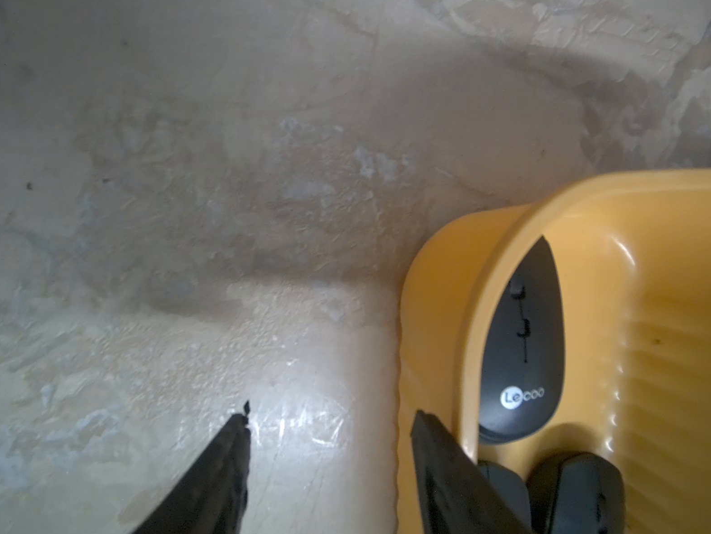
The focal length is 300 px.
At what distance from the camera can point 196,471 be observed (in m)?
0.070

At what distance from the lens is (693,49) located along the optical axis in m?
0.170

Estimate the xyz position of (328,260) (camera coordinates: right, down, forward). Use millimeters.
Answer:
(-12, -3, 132)

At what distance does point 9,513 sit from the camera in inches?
4.48

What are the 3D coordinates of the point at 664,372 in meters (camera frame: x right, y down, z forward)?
(0.173, 0.055, 0.183)

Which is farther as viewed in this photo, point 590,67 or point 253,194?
point 590,67

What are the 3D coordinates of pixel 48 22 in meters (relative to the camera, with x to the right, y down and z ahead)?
(-0.103, -0.077, 0.093)

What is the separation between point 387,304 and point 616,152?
143 mm

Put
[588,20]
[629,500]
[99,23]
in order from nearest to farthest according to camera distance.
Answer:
1. [99,23]
2. [588,20]
3. [629,500]

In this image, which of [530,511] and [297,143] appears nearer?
[297,143]

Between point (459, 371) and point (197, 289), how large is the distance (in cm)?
10.0

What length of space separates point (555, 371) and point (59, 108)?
22.0cm

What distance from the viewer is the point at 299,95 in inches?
4.66

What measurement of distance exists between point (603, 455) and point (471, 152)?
19.6cm

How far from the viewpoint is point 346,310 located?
0.451 ft

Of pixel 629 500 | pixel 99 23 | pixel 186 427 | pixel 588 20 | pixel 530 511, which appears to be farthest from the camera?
pixel 629 500

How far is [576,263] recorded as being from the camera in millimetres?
176

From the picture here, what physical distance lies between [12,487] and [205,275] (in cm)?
10.7

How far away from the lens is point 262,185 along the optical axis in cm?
12.0

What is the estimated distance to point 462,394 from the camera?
0.086 metres

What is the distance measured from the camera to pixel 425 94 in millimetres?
131

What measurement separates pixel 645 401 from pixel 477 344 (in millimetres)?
180

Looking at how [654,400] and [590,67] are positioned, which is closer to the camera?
[590,67]
